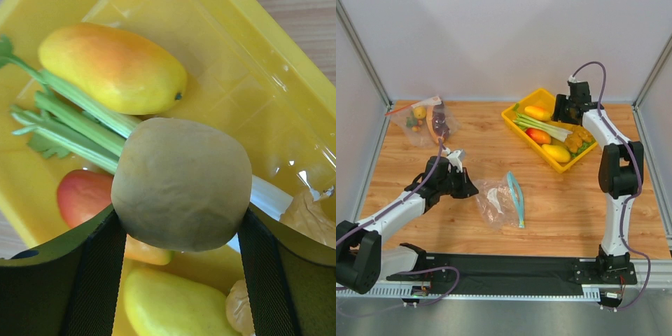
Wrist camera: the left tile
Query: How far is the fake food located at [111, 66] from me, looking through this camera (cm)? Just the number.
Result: 19.3
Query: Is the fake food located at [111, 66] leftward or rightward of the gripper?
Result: left
